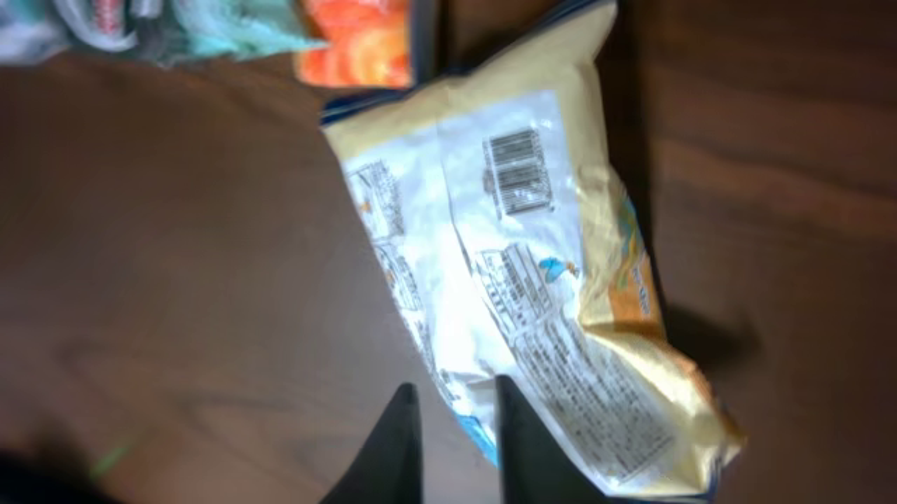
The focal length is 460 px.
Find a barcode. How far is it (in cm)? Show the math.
Pixel: (522, 177)
Edge pixels: (511, 134), (529, 211)
Size in pixels = √((529 - 511)² + (211 - 134)²) = 79 px
Physical size ≈ 2.6 cm
Depth = focal length · physical size / size in pixels = 460 · 2.6 / 79 = 15.1 cm
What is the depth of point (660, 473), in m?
0.167
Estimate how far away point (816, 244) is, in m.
0.175
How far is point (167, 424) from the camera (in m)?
0.351
